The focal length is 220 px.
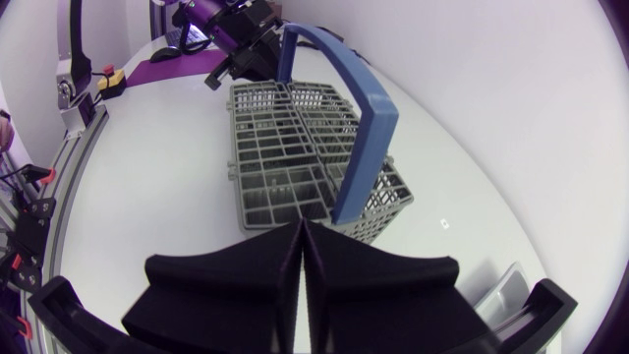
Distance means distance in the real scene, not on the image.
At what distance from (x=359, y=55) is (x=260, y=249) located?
98.9 cm

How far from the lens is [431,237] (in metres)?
0.29

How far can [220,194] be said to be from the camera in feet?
0.97

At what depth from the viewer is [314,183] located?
0.18m

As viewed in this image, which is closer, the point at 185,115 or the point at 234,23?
the point at 234,23

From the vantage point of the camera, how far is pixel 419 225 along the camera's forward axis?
1.007 ft

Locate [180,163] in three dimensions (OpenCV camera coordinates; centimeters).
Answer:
(-20.1, -0.3, 32.1)

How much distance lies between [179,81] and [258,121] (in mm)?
461

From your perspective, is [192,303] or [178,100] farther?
[178,100]

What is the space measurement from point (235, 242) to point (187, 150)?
0.621 ft

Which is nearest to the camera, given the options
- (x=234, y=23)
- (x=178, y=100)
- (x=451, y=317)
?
(x=451, y=317)

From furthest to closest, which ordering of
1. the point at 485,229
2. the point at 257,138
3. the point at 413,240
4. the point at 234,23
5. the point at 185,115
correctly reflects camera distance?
the point at 185,115, the point at 485,229, the point at 413,240, the point at 234,23, the point at 257,138

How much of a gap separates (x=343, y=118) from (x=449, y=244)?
261 mm

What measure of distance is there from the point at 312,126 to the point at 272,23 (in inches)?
7.74

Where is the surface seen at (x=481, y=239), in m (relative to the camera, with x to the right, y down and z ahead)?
(0.319, 0.134, 0.298)

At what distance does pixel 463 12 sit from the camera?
0.38 metres

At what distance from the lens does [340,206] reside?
0.462 ft

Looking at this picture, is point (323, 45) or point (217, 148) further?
point (217, 148)

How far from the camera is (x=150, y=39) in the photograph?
5.905 feet

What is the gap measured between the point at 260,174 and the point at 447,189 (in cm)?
37.8

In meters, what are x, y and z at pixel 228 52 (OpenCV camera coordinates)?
(-0.106, -0.155, 0.266)

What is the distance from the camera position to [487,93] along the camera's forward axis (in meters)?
0.40

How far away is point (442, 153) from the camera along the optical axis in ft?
1.51
